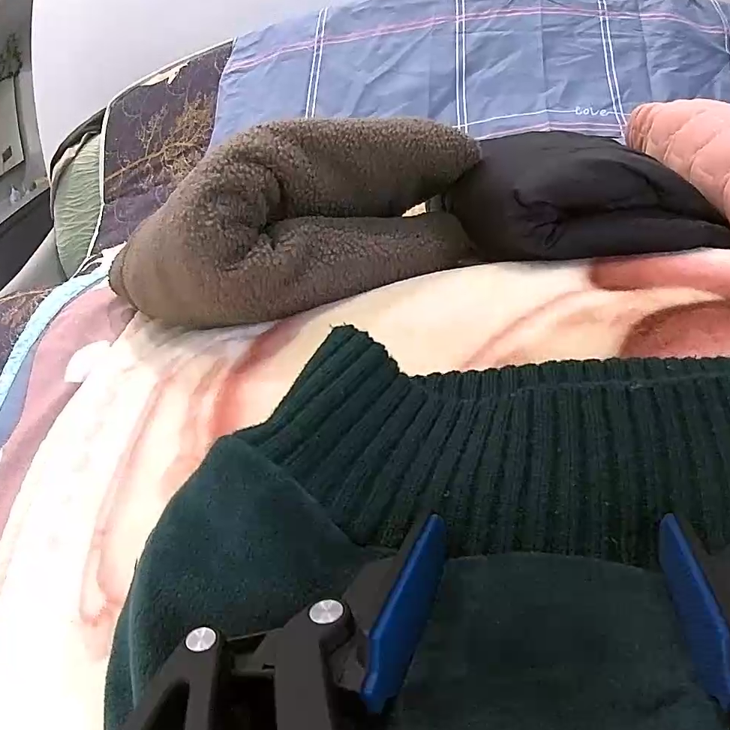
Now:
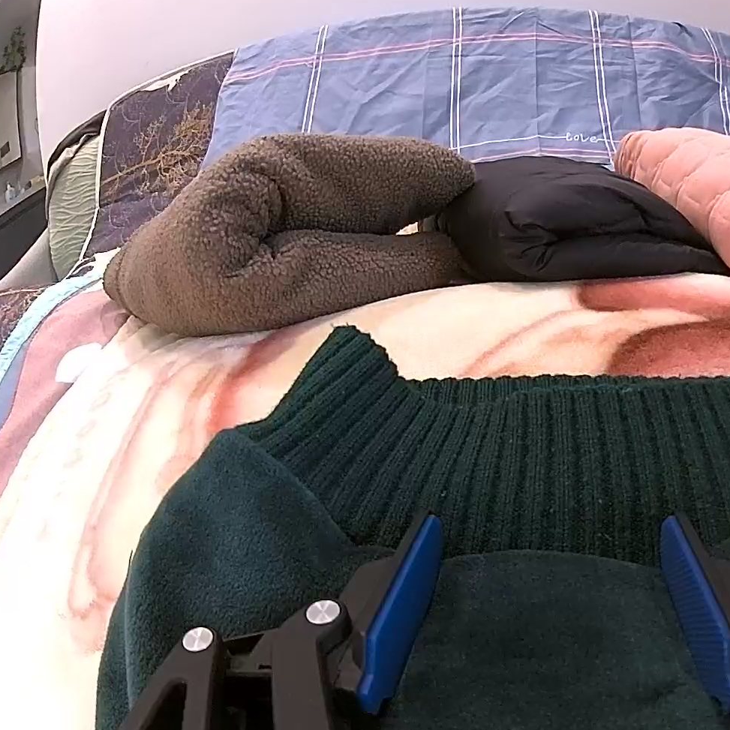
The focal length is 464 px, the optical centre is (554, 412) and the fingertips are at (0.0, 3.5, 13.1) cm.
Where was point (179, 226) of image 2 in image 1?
[175, 221]
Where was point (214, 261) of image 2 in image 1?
[212, 255]
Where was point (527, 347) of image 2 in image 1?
[536, 331]
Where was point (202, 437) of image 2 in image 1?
[205, 437]
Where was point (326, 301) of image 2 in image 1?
[330, 289]
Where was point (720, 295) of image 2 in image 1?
out of view
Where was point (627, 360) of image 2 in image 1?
[640, 343]
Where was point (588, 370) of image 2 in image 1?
[599, 354]
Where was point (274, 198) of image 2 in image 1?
[271, 186]
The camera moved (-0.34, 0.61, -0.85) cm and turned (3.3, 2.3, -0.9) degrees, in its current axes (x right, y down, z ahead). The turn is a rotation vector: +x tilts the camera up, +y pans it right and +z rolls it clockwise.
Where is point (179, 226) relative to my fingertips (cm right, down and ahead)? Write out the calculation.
Match in image 1: (175, 221)
Lens distortion: too large to triangulate
Depth ≈ 18.4 cm
Right of the camera ≈ -21.6 cm
Down from the camera ≈ -10.7 cm
From the fingertips = (right, down, depth) - fingertips = (-21.6, -10.7, 18.4) - (0.0, 3.5, 13.1) = (-21.6, -14.2, 5.3) cm
Between the fingers? no
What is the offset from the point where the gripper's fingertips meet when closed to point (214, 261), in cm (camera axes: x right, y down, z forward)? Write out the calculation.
Match in image 1: (212, 255)
Lens distortion: large, but it mostly cancels out here
Without the rotation = (212, 255) rotated by (-3.3, -2.3, 0.9) degrees = (191, 274)
Shift in x = 191 - 214 = -23 px
Pixels from centre = 191 - 554 = -363 px
Depth = (focal length * move right - pixels from centre * move ahead) / shift = (464 * (-0.34) - (-363) * (-0.85)) / (-23) = (-157.76 - 308.55) / (-23) = -466.31 / (-23) = 20.3 cm
Right of the camera ≈ -19.6 cm
Down from the camera ≈ -8.7 cm
From the fingertips = (right, down, depth) - fingertips = (-19.6, -8.7, 20.3) - (0.0, 3.5, 13.1) = (-19.6, -12.2, 7.2) cm
Between the fingers? no
